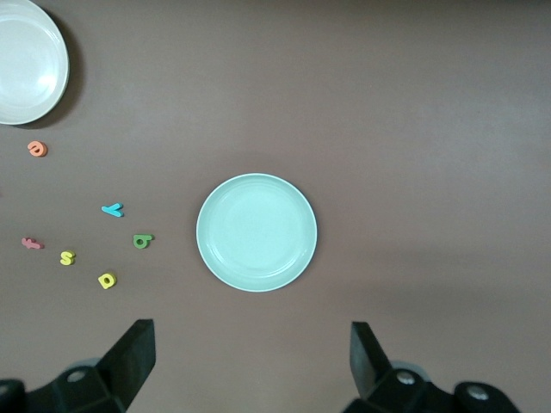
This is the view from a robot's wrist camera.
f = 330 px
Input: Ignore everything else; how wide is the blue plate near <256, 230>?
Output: Roughly 7.7 inches
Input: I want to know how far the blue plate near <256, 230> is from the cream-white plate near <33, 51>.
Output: Roughly 18.5 inches
